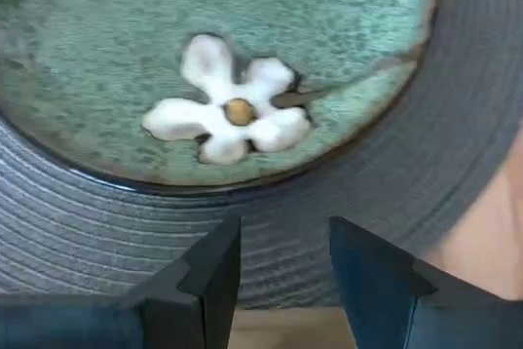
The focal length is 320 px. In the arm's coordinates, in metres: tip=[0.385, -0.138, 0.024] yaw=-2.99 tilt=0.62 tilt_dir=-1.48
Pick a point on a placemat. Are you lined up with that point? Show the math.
Placemat: at (59, 241)
Going straight down, the gripper lands at: (276, 238)
Error right in the picture ~ -0.093 m
Error up in the picture ~ -0.002 m
Picture right, in the arm's axes = (cos(yaw), sin(yaw)) = (cos(-2.99), sin(-2.99)) = (-0.989, -0.151)
Picture up, in the arm's axes = (-sin(yaw), cos(yaw)) = (0.151, -0.989)
Move = error right * picture right + error up * picture up = -0.093 * (-0.989, -0.151) + (-0.002) * (0.151, -0.989) = (0.092, 0.016) m
Goal = tip + move = (0.385, -0.138) + (0.092, 0.016) = (0.477, -0.122) m
Length of the move = sqrt(0.092**2 + 0.016**2) = 0.093 m
Lined up (within 0.02 m)? 0.093 >= 0.02, so no
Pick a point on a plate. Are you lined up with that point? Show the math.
Plate: at (233, 57)
Going straight down, the gripper lands at: (276, 238)
Error right in the picture ~ -0.021 m
Error up in the picture ~ 0.088 m
Picture right, in the arm's axes = (cos(yaw), sin(yaw)) = (cos(-2.99), sin(-2.99)) = (-0.989, -0.151)
Picture up, in the arm's axes = (-sin(yaw), cos(yaw)) = (0.151, -0.989)
Move = error right * picture right + error up * picture up = -0.021 * (-0.989, -0.151) + 0.088 * (0.151, -0.989) = (0.034, -0.084) m
Goal = tip + move = (0.385, -0.138) + (0.034, -0.084) = (0.419, -0.222) m
Length of the move = sqrt(0.034**2 + (-0.084)**2) = 0.091 m
Lined up (within 0.02 m)? 0.091 >= 0.02, so no
